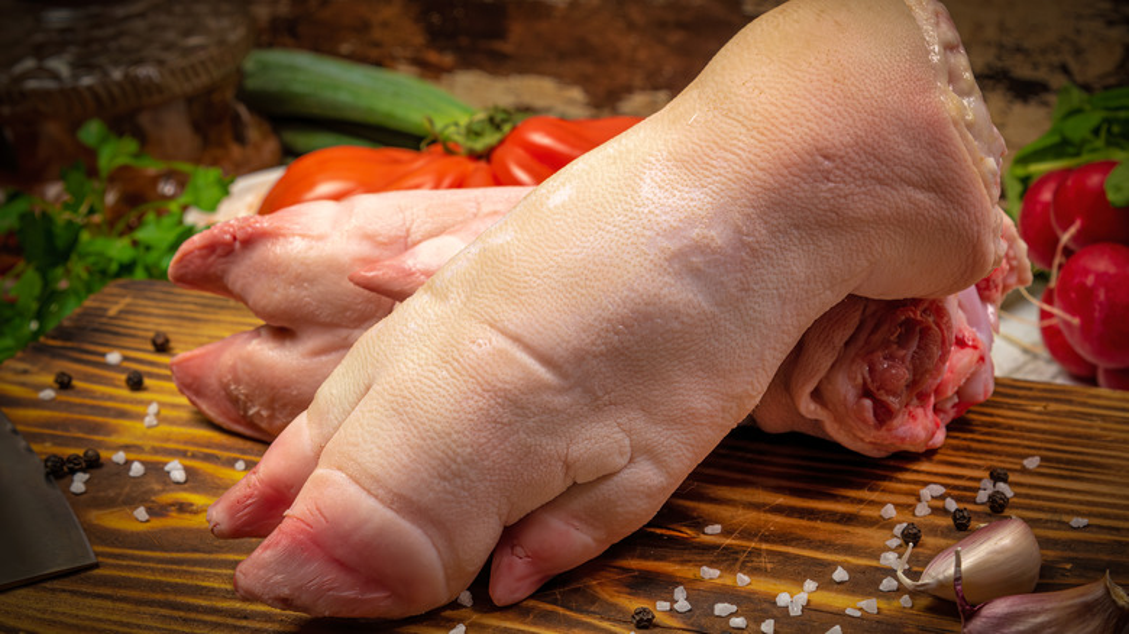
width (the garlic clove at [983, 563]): 16 millimeters
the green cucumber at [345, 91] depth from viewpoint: 640 millimeters
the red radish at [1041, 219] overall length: 30 millimeters
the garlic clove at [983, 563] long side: 31 millimeters
